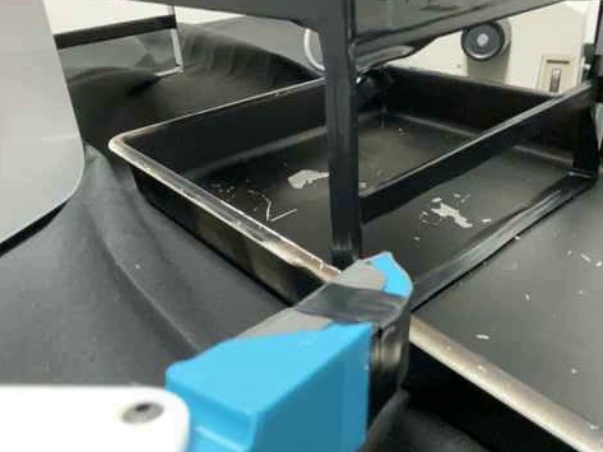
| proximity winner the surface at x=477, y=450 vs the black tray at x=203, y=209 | surface at x=477, y=450 |
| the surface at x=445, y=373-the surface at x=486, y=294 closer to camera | surface at x=445, y=373 |
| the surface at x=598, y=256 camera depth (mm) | 300 |
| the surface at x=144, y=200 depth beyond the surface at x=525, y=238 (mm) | 79 |
